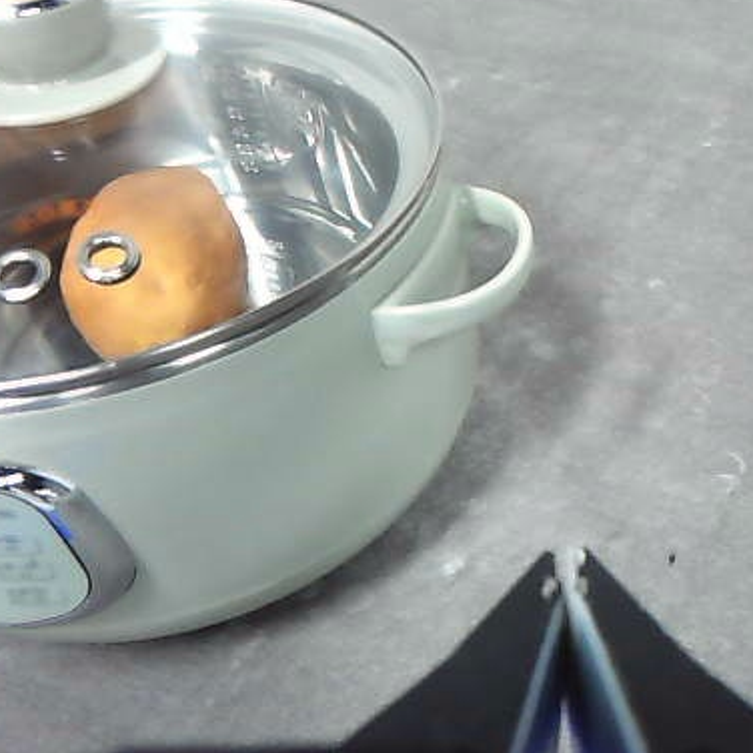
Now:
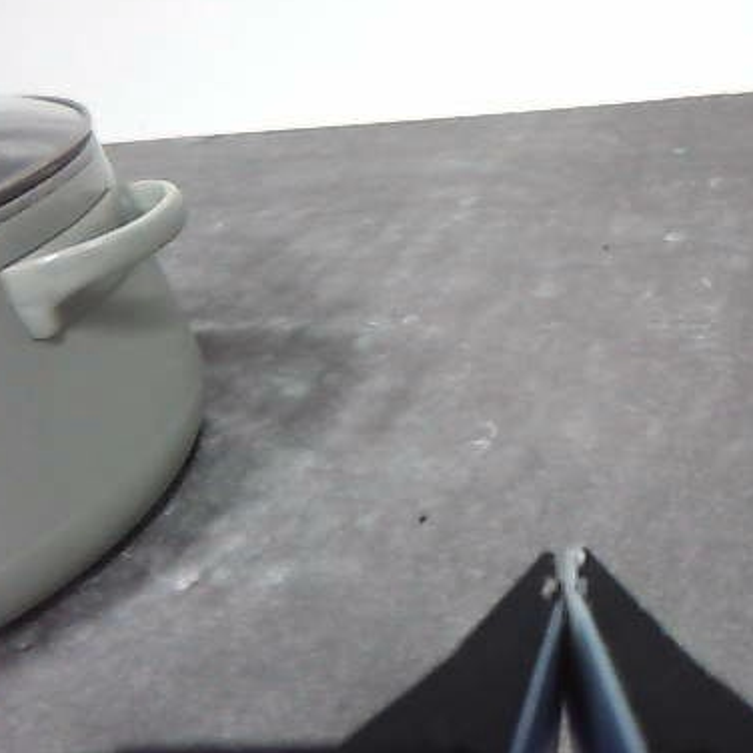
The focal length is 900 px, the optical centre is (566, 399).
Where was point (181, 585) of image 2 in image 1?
[449, 570]
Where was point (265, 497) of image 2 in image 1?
[521, 487]
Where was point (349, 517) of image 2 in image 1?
[602, 536]
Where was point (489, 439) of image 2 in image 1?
[737, 476]
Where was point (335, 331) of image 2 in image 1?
[580, 281]
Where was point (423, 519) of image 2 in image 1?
[673, 560]
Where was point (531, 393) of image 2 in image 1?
out of view
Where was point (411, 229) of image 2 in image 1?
[655, 148]
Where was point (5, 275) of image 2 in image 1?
[376, 314]
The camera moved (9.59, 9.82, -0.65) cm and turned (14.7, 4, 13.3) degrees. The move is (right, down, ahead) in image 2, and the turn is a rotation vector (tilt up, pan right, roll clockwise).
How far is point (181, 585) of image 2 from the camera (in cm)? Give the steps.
Same point in image 1: (449, 570)
Lens distortion: small
Corrected for the turn = (449, 570) rotated by (-14.7, -4, -13.3) degrees = (447, 862)
Parallax in y = 862 - 585 = 277 px
Pixels from centre = 862 - 399 = 463 px
Depth = (focal length · move down - pixels from centre · move ahead) / parallax = (900 · 9.82 - 463 · (-0.65)) / 277 = (8838 - (-300.95)) / 277 = 9138.95 / 277 = 33.0 cm
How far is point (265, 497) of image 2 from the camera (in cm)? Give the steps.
Same point in image 1: (521, 487)
Lens distortion: small
Corrected for the turn = (521, 487) rotated by (-14.7, -4, -13.3) degrees = (504, 747)
Parallax in y = 747 - 497 = 250 px
Pixels from centre = 747 - 399 = 348 px
Depth = (focal length · move down - pixels from centre · move ahead) / parallax = (900 · 9.82 - 348 · (-0.65)) / 250 = (8838 - (-226.2)) / 250 = 9064.2 / 250 = 36.3 cm
